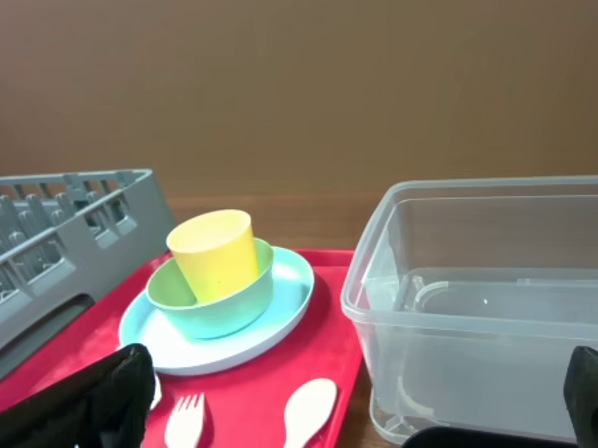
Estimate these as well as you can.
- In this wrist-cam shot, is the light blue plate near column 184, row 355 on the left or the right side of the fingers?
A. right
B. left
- B
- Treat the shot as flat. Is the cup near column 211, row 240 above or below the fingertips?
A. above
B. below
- A
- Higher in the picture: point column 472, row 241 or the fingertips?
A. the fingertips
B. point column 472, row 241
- B
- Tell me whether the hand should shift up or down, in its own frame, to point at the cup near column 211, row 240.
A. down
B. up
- A
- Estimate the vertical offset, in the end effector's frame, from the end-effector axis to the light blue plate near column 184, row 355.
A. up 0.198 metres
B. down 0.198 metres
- B
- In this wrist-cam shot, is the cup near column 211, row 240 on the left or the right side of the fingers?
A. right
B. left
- B
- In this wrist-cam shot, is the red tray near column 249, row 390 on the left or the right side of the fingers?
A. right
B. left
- B
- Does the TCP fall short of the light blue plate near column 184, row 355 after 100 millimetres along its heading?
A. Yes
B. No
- A
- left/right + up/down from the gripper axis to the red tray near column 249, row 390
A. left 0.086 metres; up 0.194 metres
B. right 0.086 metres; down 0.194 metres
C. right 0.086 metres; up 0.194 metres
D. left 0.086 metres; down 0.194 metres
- D
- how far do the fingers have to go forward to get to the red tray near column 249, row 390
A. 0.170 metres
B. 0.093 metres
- A
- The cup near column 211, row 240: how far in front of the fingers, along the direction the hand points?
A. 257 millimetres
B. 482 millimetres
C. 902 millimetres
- A
